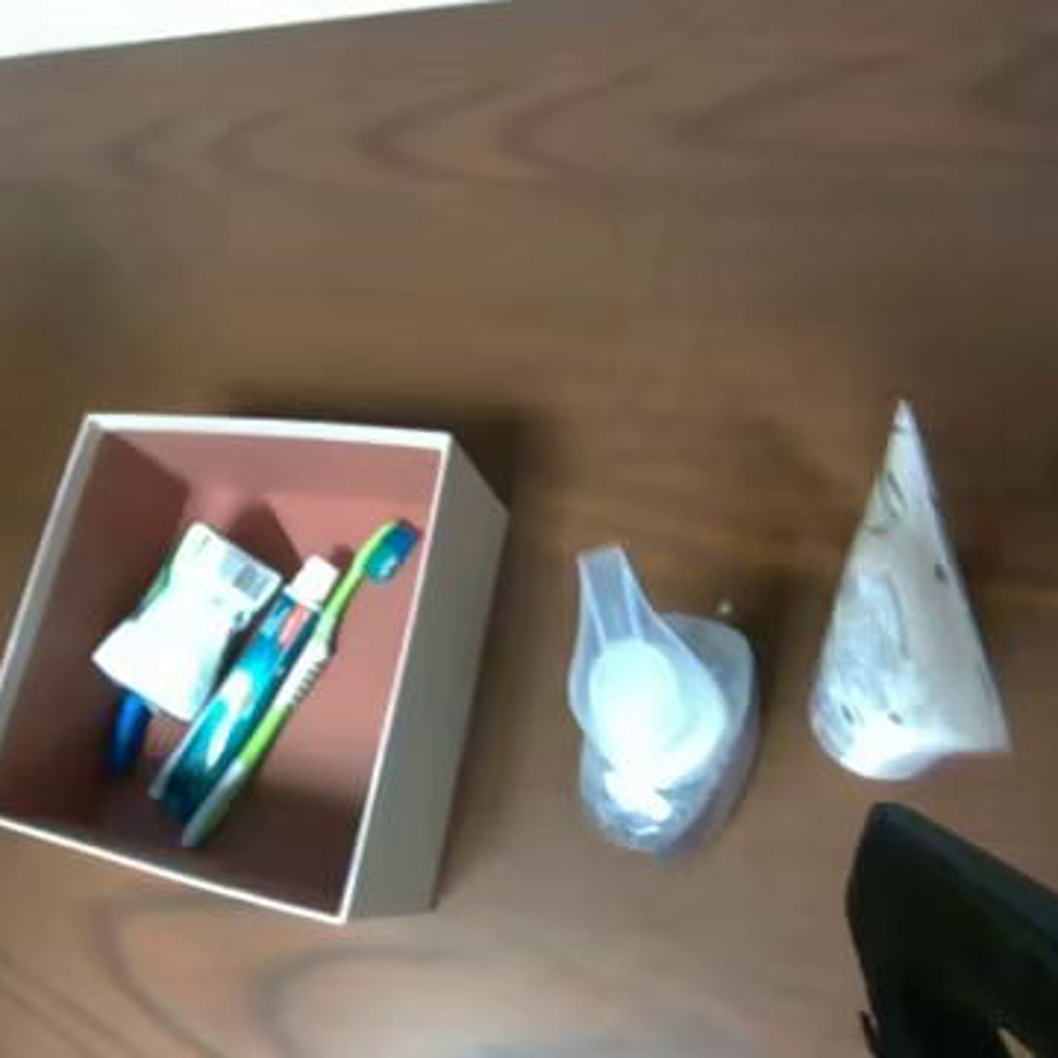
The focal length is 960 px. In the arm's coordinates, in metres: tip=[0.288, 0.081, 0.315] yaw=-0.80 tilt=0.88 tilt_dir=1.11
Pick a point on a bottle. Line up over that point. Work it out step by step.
Bottle: at (662, 674)
Where the gripper would land: (716, 905)
Gap right in the image ≈ 0.004 m
Gap up in the image ≈ 0.060 m
Image right, in the arm's axes = (cos(yaw), sin(yaw)) = (cos(-0.80), sin(-0.80)) = (0.697, -0.717)
Image up, in the arm's axes = (-sin(yaw), cos(yaw)) = (0.717, 0.697)
Move = gap right × image right + gap up × image up = 0.004 × (0.697, -0.717) + 0.060 × (0.717, 0.697) = (0.046, 0.039) m
Goal = tip + move = (0.288, 0.081) + (0.046, 0.039) = (0.334, 0.120) m
Distance to move = √(0.046² + 0.039²) = 0.060 m
Lined up before moving (within 0.02 m)? 0.060 ≥ 0.02, so no
